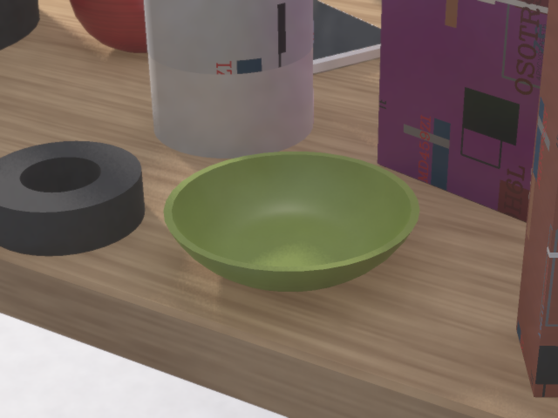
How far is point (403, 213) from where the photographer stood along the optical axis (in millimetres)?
408

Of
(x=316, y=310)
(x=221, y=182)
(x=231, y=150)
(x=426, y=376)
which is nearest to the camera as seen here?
(x=426, y=376)

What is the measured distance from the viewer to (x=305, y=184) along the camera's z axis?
0.442 meters

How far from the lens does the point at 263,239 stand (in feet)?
1.380

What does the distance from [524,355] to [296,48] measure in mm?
189

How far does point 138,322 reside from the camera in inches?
15.63

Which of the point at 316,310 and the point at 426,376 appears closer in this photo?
the point at 426,376

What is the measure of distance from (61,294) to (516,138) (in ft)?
0.599

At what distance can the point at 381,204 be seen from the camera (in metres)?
0.424

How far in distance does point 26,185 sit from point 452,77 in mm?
176

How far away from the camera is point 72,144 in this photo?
464mm

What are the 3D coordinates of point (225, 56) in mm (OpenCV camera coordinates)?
(-23, -65, 471)

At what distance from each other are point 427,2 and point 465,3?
1.8cm

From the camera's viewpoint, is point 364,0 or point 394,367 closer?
point 394,367

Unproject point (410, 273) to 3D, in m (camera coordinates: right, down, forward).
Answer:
(0.048, 0.023, 0.405)

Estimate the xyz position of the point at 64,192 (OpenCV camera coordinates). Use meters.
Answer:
(-0.083, -0.006, 0.425)

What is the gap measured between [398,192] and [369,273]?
0.034 meters

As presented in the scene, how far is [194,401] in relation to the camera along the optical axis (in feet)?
5.825

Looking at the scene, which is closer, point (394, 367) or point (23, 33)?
point (394, 367)

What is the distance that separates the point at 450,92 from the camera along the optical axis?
17.37 inches

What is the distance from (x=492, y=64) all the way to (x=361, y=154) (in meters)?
0.092

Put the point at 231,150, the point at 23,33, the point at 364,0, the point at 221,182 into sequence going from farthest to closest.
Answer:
1. the point at 364,0
2. the point at 23,33
3. the point at 231,150
4. the point at 221,182

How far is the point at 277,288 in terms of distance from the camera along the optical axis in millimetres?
377
